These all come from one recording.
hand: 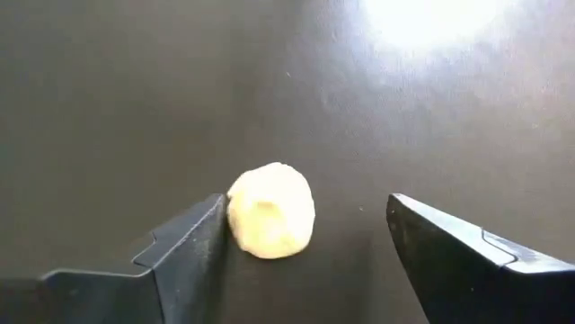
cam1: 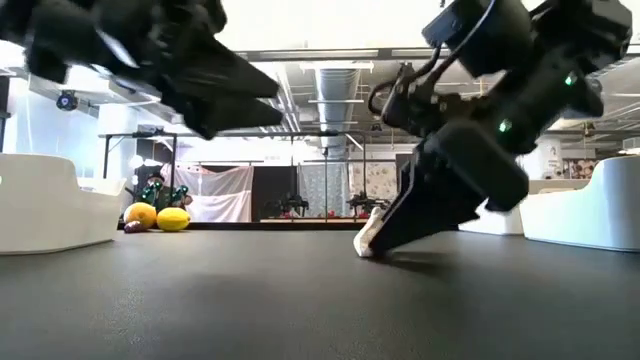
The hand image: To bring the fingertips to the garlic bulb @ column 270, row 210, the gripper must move 17mm left, 1mm up and 1mm back.
